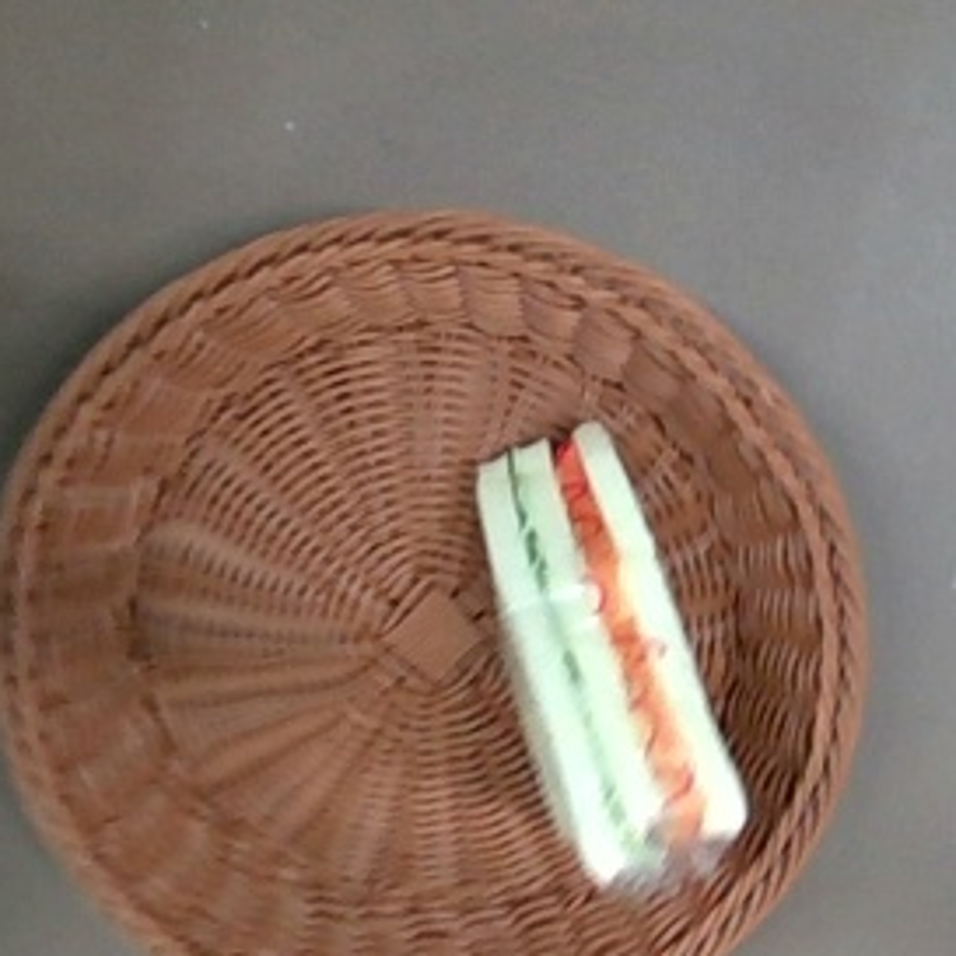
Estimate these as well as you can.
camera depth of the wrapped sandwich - 39 cm
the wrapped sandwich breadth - 5 cm
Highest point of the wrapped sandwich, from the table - 13 cm
